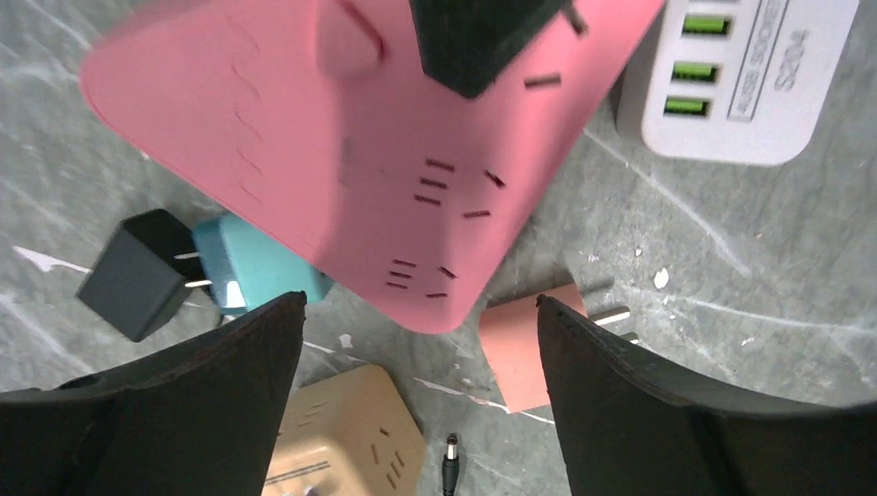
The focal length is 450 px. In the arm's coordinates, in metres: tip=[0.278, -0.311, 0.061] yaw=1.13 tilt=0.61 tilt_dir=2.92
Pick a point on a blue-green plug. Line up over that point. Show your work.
Blue-green plug: pixel (259, 264)
Spot straight below the gripper: (439, 261)
Error right in the image ≈ -0.067 m
Error up in the image ≈ 0.004 m
Image right, in the arm's axes = (cos(yaw), sin(yaw)) = (cos(1.13), sin(1.13)) = (0.427, 0.904)
Image up, in the arm's axes = (-sin(yaw), cos(yaw)) = (-0.904, 0.427)
Move = error right · image right + error up · image up = -0.067 · (0.427, 0.904) + 0.004 · (-0.904, 0.427) = (-0.032, -0.059) m
Goal = tip + move = (0.278, -0.311) + (-0.032, -0.059) = (0.246, -0.370) m
Distance to move = √((-0.032)² + (-0.059)²) = 0.067 m
Lined up before the move (within 0.02 m)? 0.067 ≥ 0.02, so no
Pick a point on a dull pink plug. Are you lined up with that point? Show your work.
Dull pink plug: pixel (518, 357)
Spot straight below the gripper: (439, 261)
Error right in the image ≈ 0.034 m
Error up in the image ≈ -0.028 m
Image right, in the arm's axes = (cos(yaw), sin(yaw)) = (cos(1.13), sin(1.13)) = (0.427, 0.904)
Image up, in the arm's axes = (-sin(yaw), cos(yaw)) = (-0.904, 0.427)
Move = error right · image right + error up · image up = 0.034 · (0.427, 0.904) + (-0.028) · (-0.904, 0.427) = (0.040, 0.019) m
Goal = tip + move = (0.278, -0.311) + (0.040, 0.019) = (0.318, -0.292) m
Distance to move = √(0.040² + 0.019²) = 0.044 m
Lined up (within 0.02 m)? 0.044 ≥ 0.02, so no
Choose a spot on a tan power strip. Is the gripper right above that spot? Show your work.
Tan power strip: pixel (341, 434)
Spot straight below the gripper: (439, 261)
Error right in the image ≈ -0.029 m
Error up in the image ≈ -0.055 m
Image right, in the arm's axes = (cos(yaw), sin(yaw)) = (cos(1.13), sin(1.13)) = (0.427, 0.904)
Image up, in the arm's axes = (-sin(yaw), cos(yaw)) = (-0.904, 0.427)
Move = error right · image right + error up · image up = -0.029 · (0.427, 0.904) + (-0.055) · (-0.904, 0.427) = (0.037, -0.050) m
Goal = tip + move = (0.278, -0.311) + (0.037, -0.050) = (0.315, -0.361) m
Distance to move = √(0.037² + (-0.050)²) = 0.062 m
Lined up (within 0.02 m)? 0.062 ≥ 0.02, so no
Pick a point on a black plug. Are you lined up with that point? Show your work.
Black plug: pixel (139, 275)
Spot straight below the gripper: (439, 261)
Error right in the image ≈ -0.125 m
Error up in the image ≈ -0.006 m
Image right, in the arm's axes = (cos(yaw), sin(yaw)) = (cos(1.13), sin(1.13)) = (0.427, 0.904)
Image up, in the arm's axes = (-sin(yaw), cos(yaw)) = (-0.904, 0.427)
Move = error right · image right + error up · image up = -0.125 · (0.427, 0.904) + (-0.006) · (-0.904, 0.427) = (-0.048, -0.116) m
Goal = tip + move = (0.278, -0.311) + (-0.048, -0.116) = (0.230, -0.427) m
Distance to move = √((-0.048)² + (-0.116)²) = 0.126 m
Lined up (within 0.02 m)? 0.126 ≥ 0.02, so no
